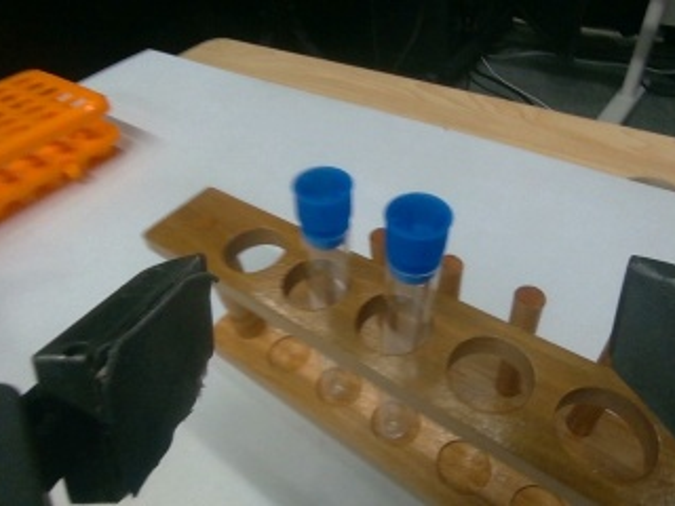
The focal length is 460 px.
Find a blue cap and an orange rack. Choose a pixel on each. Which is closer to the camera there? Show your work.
Blue cap: at (418, 213), depth ≈ 11.0 cm
Orange rack: at (11, 140), depth ≈ 32.2 cm
Comparison: 11.0 < 32.2
Answer: blue cap
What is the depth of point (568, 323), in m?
0.227
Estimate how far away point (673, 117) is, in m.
1.444
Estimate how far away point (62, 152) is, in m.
0.357
